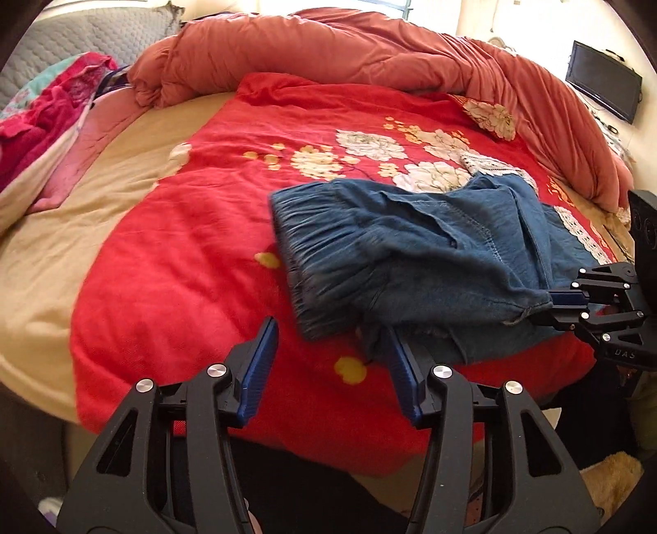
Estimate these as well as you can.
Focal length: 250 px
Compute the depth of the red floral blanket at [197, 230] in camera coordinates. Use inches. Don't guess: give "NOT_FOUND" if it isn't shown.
7.4
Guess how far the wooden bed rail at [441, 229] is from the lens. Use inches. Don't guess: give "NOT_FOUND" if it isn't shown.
NOT_FOUND
